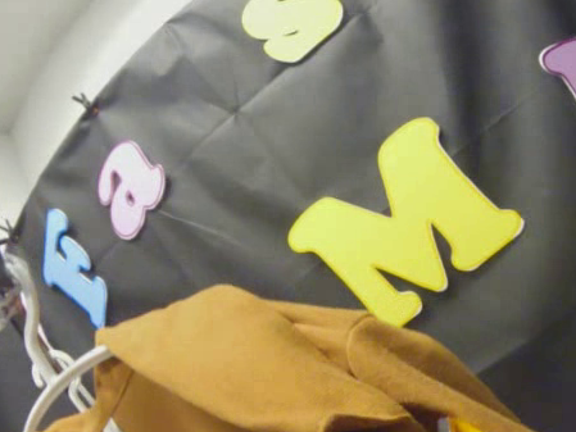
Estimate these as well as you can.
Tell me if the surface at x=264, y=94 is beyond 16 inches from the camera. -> Yes.
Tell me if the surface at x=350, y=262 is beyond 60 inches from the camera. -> No.
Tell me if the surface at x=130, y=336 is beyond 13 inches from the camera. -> No.
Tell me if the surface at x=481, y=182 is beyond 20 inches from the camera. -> Yes.
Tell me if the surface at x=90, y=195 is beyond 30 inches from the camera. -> Yes.
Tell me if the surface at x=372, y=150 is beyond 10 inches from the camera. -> Yes.
